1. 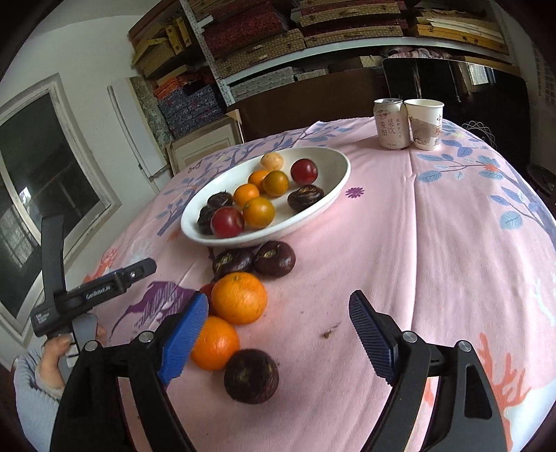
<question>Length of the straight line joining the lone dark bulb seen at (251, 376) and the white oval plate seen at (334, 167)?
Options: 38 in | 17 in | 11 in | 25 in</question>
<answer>11 in</answer>
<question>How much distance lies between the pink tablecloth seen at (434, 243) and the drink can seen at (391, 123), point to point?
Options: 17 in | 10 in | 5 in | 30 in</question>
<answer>10 in</answer>
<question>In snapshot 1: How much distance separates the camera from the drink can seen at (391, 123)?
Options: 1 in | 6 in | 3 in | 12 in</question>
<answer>12 in</answer>
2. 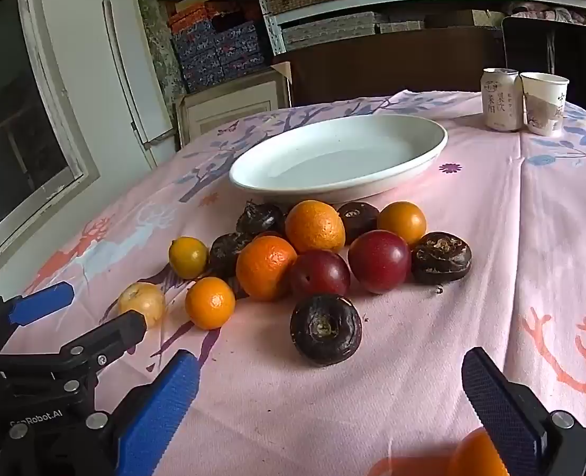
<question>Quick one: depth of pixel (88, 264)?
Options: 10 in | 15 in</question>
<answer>15 in</answer>
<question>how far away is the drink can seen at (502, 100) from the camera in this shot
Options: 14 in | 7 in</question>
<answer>14 in</answer>
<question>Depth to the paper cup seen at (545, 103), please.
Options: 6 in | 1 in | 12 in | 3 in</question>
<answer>12 in</answer>
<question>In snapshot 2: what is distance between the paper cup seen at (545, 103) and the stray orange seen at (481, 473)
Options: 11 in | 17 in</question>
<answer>17 in</answer>
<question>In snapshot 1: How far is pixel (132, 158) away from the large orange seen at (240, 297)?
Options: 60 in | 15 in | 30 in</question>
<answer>60 in</answer>
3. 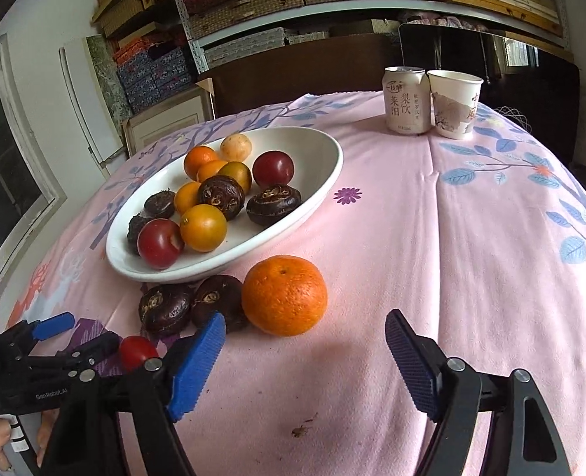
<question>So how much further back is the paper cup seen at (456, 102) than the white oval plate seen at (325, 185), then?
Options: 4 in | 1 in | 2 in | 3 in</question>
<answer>2 in</answer>
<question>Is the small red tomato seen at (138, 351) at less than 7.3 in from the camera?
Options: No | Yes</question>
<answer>Yes</answer>
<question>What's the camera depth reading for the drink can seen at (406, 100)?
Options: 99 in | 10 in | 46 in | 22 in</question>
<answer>10 in</answer>
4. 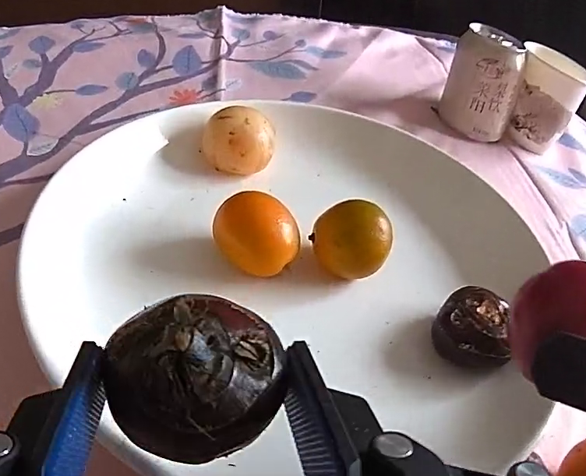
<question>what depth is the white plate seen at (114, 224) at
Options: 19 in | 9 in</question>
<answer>9 in</answer>
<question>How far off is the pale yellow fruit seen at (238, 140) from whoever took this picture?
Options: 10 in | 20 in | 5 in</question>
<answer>10 in</answer>
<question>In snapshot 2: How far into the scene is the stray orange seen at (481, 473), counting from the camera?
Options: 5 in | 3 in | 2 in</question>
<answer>3 in</answer>
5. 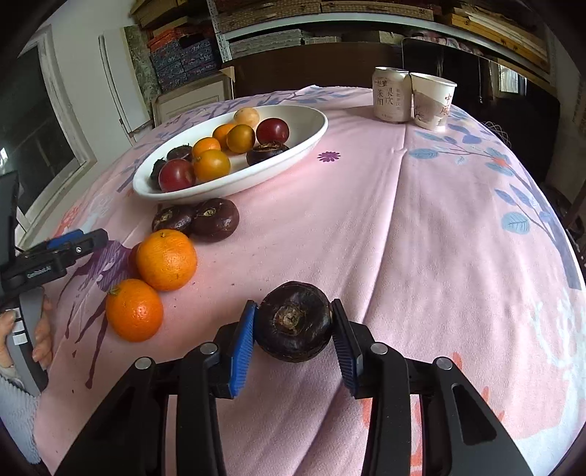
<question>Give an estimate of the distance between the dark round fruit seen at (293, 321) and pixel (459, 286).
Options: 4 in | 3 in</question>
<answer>4 in</answer>
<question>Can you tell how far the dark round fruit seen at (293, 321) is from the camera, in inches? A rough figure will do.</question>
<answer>4 in</answer>
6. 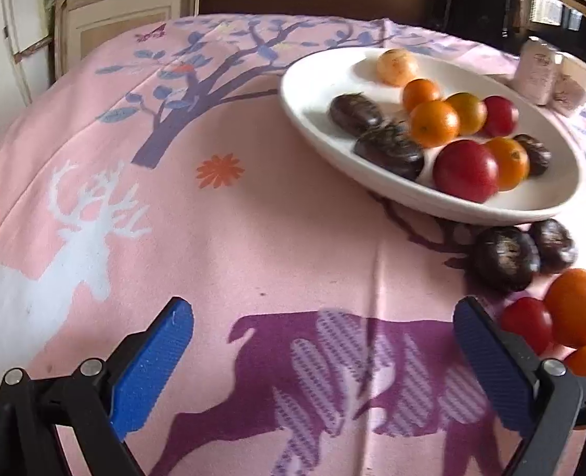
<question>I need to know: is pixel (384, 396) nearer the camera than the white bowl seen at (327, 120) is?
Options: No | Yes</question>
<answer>Yes</answer>
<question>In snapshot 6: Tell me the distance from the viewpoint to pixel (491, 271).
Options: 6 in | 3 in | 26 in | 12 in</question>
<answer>6 in</answer>
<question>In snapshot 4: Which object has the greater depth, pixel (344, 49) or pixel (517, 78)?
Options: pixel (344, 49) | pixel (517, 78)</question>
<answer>pixel (344, 49)</answer>
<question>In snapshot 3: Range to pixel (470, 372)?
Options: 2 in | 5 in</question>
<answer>2 in</answer>
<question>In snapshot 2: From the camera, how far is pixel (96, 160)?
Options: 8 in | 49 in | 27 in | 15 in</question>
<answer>49 in</answer>
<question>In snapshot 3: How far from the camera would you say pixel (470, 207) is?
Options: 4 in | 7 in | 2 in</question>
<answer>7 in</answer>
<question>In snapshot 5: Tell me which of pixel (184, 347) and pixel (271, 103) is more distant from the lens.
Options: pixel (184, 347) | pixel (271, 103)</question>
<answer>pixel (271, 103)</answer>
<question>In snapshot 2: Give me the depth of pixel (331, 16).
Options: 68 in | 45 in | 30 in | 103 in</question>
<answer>45 in</answer>
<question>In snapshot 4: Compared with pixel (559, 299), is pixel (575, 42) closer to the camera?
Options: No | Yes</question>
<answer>No</answer>
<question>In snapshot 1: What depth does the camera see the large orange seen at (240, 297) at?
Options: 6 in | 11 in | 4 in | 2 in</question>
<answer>6 in</answer>
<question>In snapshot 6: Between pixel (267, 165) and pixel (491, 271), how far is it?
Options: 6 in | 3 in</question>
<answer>6 in</answer>
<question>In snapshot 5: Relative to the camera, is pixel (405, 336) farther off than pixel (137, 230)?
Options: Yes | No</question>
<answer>No</answer>
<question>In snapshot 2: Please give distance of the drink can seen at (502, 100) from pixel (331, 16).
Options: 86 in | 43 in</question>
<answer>43 in</answer>
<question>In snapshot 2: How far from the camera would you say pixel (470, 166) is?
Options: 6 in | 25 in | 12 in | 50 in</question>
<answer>12 in</answer>
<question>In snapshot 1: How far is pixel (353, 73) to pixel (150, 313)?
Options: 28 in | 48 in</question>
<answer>48 in</answer>
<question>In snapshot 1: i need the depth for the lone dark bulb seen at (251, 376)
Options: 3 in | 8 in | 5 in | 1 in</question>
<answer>5 in</answer>
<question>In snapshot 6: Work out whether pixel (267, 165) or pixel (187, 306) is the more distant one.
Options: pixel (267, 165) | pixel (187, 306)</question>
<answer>pixel (267, 165)</answer>
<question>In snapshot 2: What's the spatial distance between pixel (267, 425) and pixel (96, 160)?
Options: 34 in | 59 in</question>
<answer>59 in</answer>
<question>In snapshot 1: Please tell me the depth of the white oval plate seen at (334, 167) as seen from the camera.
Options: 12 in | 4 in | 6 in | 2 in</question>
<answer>12 in</answer>
